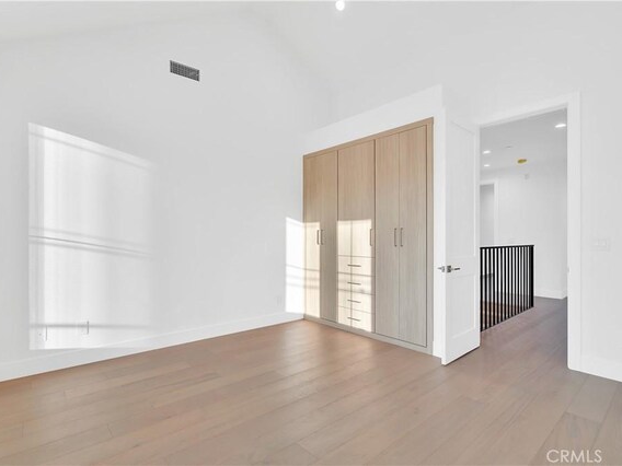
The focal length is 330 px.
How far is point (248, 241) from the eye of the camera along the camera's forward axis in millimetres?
4162

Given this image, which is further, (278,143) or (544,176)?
(544,176)

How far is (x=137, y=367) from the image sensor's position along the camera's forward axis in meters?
2.94

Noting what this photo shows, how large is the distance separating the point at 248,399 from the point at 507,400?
1.83m

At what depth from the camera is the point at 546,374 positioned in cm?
277

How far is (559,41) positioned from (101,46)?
14.0 ft

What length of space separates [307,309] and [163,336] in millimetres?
1920

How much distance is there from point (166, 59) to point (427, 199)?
10.2ft

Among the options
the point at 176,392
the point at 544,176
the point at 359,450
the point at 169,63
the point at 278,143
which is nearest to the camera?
the point at 359,450

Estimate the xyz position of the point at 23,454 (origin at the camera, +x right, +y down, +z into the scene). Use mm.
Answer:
(-1538, 1186, 1745)

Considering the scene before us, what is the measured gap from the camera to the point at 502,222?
7540 mm

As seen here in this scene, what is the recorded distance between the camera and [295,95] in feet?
15.7

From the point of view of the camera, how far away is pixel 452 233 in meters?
3.17

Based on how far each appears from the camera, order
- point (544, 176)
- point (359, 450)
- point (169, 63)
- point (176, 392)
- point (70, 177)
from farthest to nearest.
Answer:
1. point (544, 176)
2. point (169, 63)
3. point (70, 177)
4. point (176, 392)
5. point (359, 450)

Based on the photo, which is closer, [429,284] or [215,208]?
[429,284]

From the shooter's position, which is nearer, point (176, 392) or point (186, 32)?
point (176, 392)

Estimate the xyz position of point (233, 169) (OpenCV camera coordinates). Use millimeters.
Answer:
(-956, -791, 4052)

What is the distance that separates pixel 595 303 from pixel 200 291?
12.4 ft

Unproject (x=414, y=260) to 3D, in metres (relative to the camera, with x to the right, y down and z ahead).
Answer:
(1.06, 0.29, 3.37)

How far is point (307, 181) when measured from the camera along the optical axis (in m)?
4.71

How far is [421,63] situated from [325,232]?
2.47 m

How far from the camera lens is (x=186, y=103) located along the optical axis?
3690 mm

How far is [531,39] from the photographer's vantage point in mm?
3202
